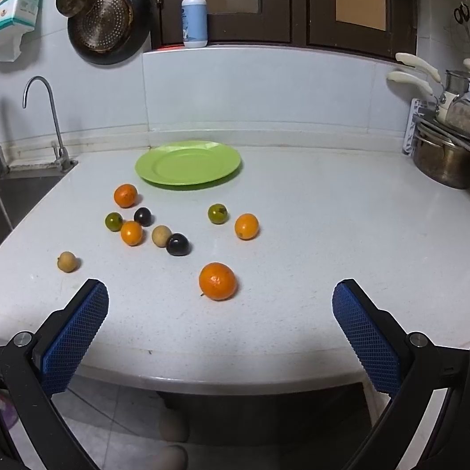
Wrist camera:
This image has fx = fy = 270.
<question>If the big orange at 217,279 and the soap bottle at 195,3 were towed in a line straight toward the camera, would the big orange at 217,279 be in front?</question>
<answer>yes</answer>
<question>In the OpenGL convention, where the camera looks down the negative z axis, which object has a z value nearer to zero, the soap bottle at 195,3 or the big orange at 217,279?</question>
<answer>the big orange</answer>
